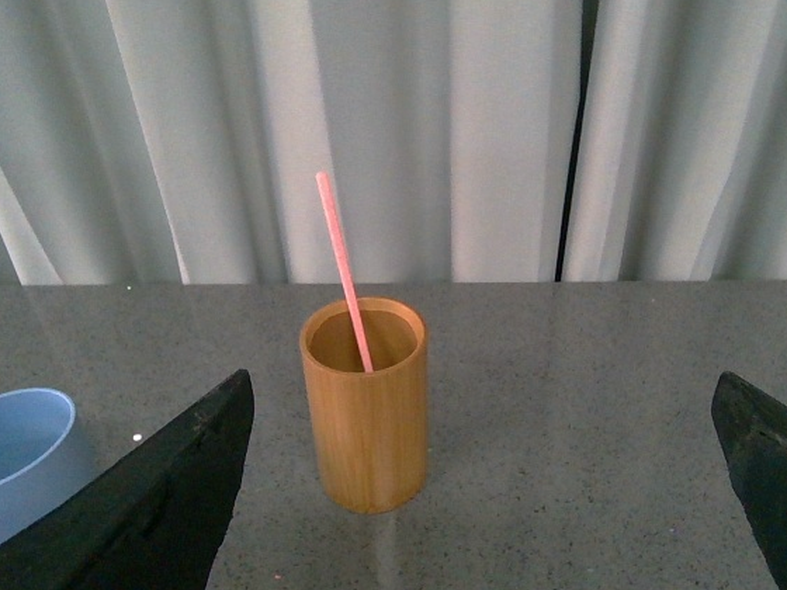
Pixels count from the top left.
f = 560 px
forward gap from the fingertips along the gripper's pointing direction to the blue cup - 11.2 centimetres.
the blue cup left/right of gripper - Left.
Image vertical correction to aim the fingers at the blue cup - Down.
